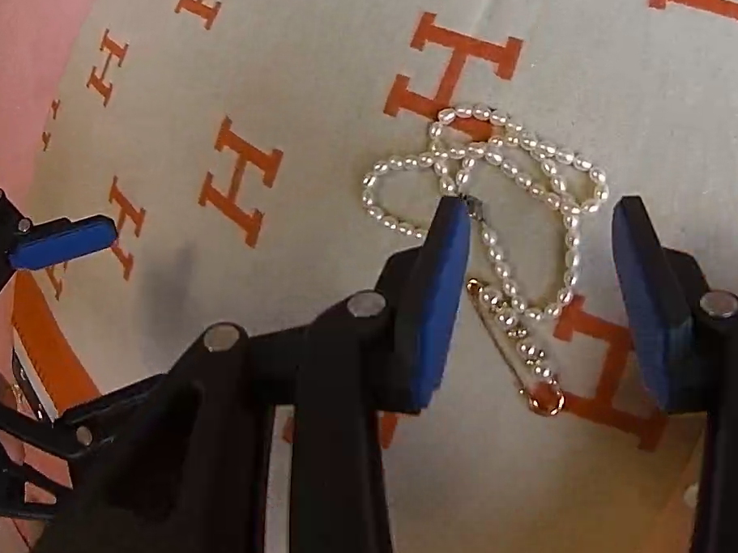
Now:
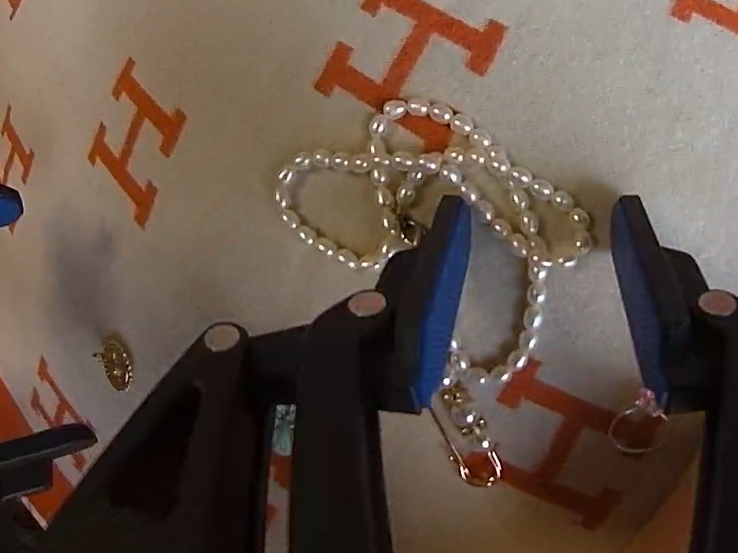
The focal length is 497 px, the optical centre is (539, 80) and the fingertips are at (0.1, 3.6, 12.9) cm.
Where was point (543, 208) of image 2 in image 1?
[568, 170]
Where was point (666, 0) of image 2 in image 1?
out of view
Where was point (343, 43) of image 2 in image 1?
[401, 75]
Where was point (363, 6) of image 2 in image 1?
[412, 45]
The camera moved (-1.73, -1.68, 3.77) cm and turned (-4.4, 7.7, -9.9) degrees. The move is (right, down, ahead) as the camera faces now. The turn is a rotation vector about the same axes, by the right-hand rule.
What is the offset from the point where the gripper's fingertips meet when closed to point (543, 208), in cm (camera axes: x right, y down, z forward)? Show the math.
In image 1: (568, 170)
Lens distortion: small
With the camera's turn undone = (568, 170) rotated by (4.4, -7.7, 9.9) degrees = (489, 129)
Shift in y = 129 - 208 = -79 px
Pixels from centre = 129 - 80 = 49 px
Depth = (focal length · move down - pixels from centre · move ahead) / shift = (497 · (-1.68) - 49 · 3.77) / (-79) = (-834.96 - 184.73) / (-79) = -1019.69 / (-79) = 12.9 cm
Right of the camera = (x - centre x) · depth / focal length = (543 - 539) · 12.9 / 497 = 0.1 cm
Down from the camera = (y - centre y) · depth / focal length = (208 - 80) · 12.9 / 497 = 3.3 cm
From the fingertips = (right, down, depth) - fingertips = (0.1, 3.3, 12.9) - (0.1, 3.6, 12.9) = (0.0, -0.3, 0.0) cm
Between the fingers? yes
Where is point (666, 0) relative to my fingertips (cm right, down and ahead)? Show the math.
In image 1: out of view, so can't triangulate
Depth by eye ≈ 14.3 cm
Right of the camera ≈ 3.8 cm
Down from the camera ≈ -2.4 cm
From the fingertips = (right, down, depth) - fingertips = (3.8, -2.4, 14.3) - (0.1, 3.6, 12.9) = (3.7, -6.0, 1.4) cm
Between the fingers? no
